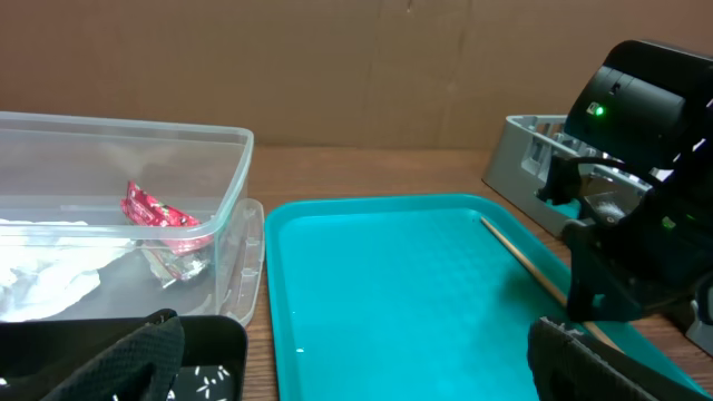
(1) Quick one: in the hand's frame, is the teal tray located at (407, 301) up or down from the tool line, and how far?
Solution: down 15.3 cm
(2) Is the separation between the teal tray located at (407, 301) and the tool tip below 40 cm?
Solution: yes
